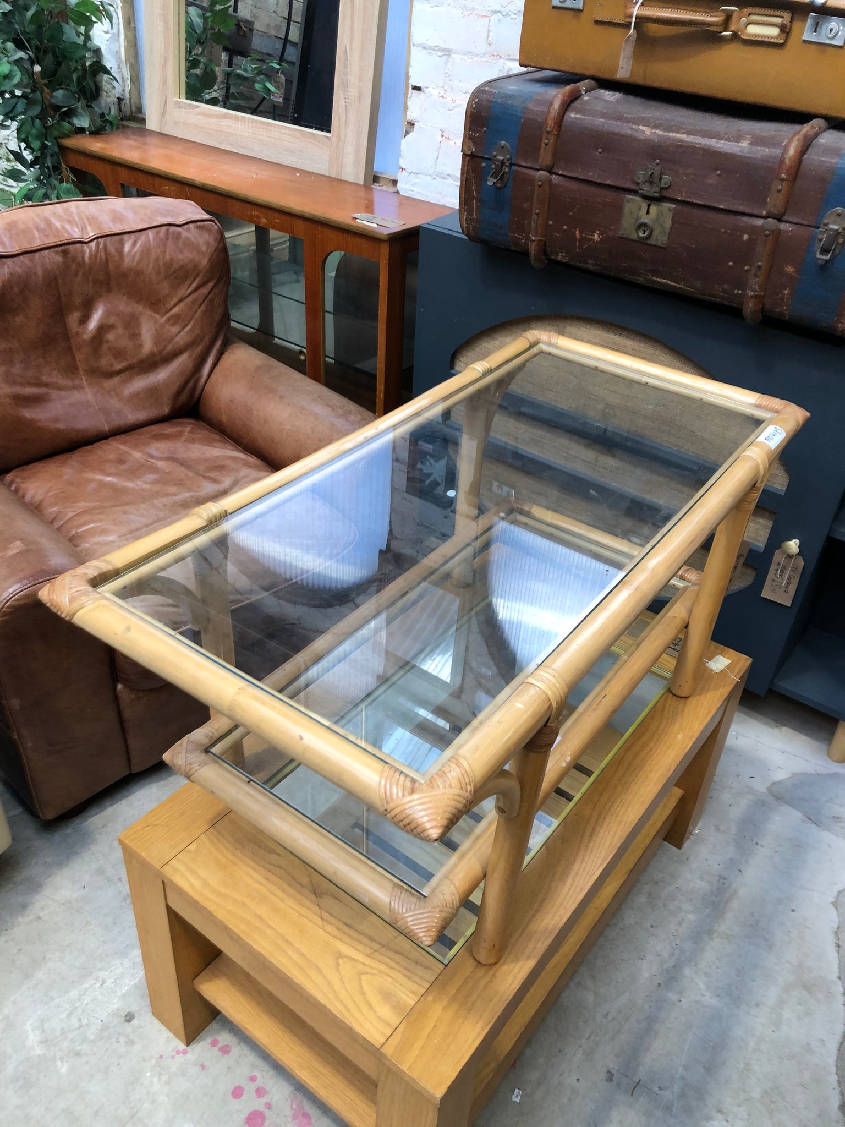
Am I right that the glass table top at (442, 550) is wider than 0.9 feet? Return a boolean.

true

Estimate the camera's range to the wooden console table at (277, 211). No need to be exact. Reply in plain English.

8 feet or so.

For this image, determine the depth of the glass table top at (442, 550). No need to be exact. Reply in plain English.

Looks like 6 feet.

